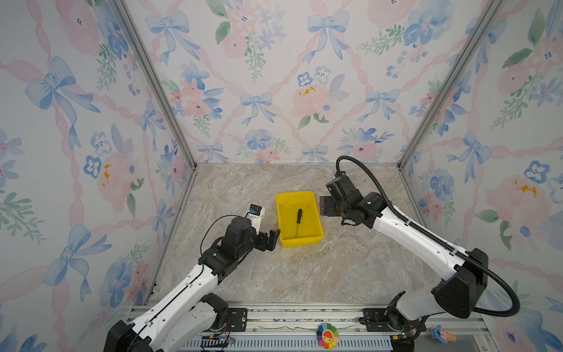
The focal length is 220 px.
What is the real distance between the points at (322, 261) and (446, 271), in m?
0.503
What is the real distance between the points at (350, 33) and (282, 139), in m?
0.531
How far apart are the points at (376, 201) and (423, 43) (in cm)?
67.4
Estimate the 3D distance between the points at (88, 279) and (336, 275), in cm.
78.8
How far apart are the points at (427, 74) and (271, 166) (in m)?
0.809
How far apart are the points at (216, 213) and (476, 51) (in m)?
1.197
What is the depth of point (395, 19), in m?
0.747
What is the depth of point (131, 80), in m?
0.780
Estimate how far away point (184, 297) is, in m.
0.479
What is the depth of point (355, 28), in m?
0.772
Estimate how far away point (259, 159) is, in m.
1.237
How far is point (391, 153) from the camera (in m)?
1.207
